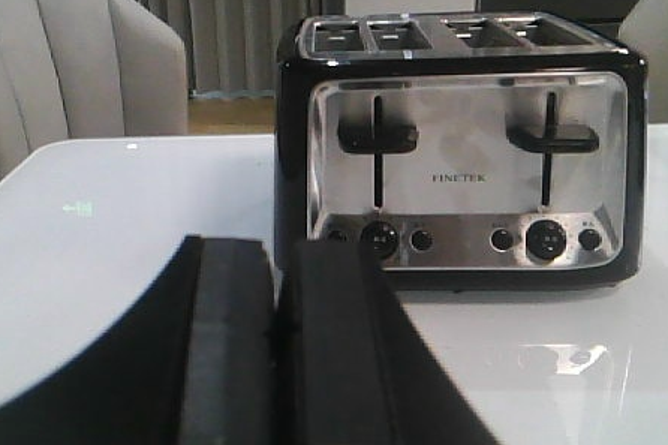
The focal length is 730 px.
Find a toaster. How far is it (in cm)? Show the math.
Location: (466, 144)
Edge pixels: (276, 150), (644, 150)
Apparent span = 644 - 276 = 368 px
Physical span: about 24.9 cm
Depth = focal length * physical span / apparent span = 730 * 24.9 / 368 = 49.4 cm
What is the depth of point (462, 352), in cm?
46.8
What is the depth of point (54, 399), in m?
0.075
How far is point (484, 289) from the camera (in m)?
0.527
